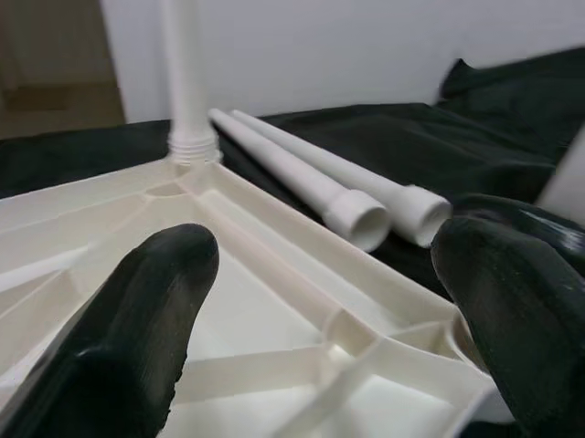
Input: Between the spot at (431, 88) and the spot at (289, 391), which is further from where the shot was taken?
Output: The spot at (431, 88).
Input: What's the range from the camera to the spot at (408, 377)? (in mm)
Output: About 198 millimetres.
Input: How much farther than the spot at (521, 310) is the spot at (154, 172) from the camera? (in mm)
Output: About 259 millimetres.
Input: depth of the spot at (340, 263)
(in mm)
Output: About 262 millimetres.
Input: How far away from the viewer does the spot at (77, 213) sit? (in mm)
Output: About 284 millimetres.
